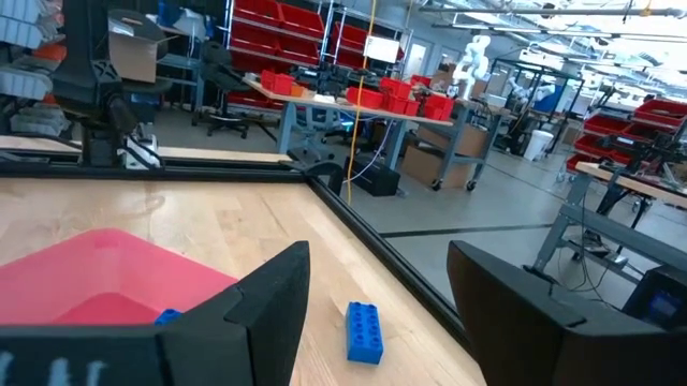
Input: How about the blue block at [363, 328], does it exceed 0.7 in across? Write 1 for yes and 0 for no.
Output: 1
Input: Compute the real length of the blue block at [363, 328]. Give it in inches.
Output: 2.4 in
